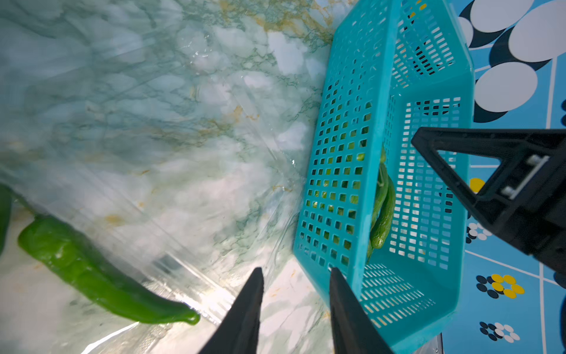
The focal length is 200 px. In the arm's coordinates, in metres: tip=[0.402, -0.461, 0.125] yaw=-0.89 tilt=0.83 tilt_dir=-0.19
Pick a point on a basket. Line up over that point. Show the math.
Basket: pixel (343, 171)
Going straight down, the gripper lands at: (218, 232)
Offset right in the image: about 0.077 m
Offset up in the image: about 0.049 m
Image right, in the arm's axes = (cos(yaw), sin(yaw)) = (cos(-0.89), sin(-0.89)) = (0.629, -0.777)
Image up, in the arm's axes = (-sin(yaw), cos(yaw)) = (0.777, 0.629)
Move = offset right * image right + offset up * image up = 0.077 * (0.629, -0.777) + 0.049 * (0.777, 0.629) = (0.087, -0.029) m
Goal = tip + move = (0.402, -0.461) + (0.087, -0.029) = (0.489, -0.490) m
Distance to move = sqrt(0.087^2 + (-0.029)^2) = 0.092 m
Lined up before the move (within 0.02 m)? 0.092 >= 0.02, so no
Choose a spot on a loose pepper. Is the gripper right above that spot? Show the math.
Loose pepper: pixel (92, 273)
Going straight down, the gripper lands at: (218, 232)
Offset right in the image: about -0.076 m
Offset up in the image: about -0.005 m
Image right, in the arm's axes = (cos(yaw), sin(yaw)) = (cos(-0.89), sin(-0.89)) = (0.629, -0.777)
Image up, in the arm's axes = (-sin(yaw), cos(yaw)) = (0.777, 0.629)
Move = offset right * image right + offset up * image up = -0.076 * (0.629, -0.777) + (-0.005) * (0.777, 0.629) = (-0.052, 0.056) m
Goal = tip + move = (0.402, -0.461) + (-0.052, 0.056) = (0.350, -0.405) m
Distance to move = sqrt((-0.052)^2 + 0.056^2) = 0.076 m
Lined up (within 0.02 m)? 0.076 >= 0.02, so no
